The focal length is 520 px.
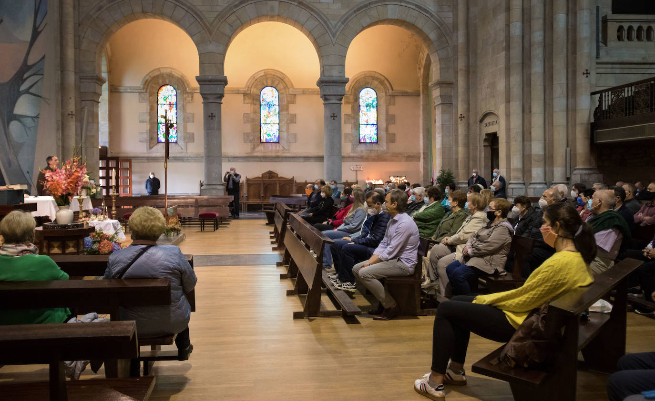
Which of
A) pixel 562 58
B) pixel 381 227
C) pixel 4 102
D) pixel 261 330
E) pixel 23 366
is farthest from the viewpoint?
pixel 562 58

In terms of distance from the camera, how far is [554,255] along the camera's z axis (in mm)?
2805

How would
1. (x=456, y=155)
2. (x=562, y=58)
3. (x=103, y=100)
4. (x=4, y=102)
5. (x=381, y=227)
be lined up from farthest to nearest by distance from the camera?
(x=103, y=100) → (x=456, y=155) → (x=562, y=58) → (x=4, y=102) → (x=381, y=227)

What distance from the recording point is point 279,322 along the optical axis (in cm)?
468

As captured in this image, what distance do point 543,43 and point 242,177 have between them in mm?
11642

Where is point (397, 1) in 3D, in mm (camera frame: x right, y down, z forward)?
(2027, -5777, 15070)

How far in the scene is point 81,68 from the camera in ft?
47.0

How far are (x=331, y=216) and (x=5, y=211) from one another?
5.04 meters

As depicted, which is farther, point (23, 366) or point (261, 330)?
point (261, 330)

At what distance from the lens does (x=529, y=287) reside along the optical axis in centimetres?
279

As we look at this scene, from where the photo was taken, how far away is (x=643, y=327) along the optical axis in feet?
14.7

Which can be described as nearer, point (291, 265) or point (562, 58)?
point (291, 265)

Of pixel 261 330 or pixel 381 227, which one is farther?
pixel 381 227

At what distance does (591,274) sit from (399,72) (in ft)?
61.1

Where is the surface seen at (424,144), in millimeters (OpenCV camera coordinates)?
(3833, -2213, 20516)

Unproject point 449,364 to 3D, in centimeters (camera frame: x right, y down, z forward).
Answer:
(78, 105, 332)

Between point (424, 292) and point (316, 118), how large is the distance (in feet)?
51.6

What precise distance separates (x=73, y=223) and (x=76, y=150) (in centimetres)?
820

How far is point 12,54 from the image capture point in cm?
1025

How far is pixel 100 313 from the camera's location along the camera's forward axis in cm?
470

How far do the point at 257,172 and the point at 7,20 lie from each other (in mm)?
10818

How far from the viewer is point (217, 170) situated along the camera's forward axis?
49.6ft

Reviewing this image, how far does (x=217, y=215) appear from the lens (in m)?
12.4
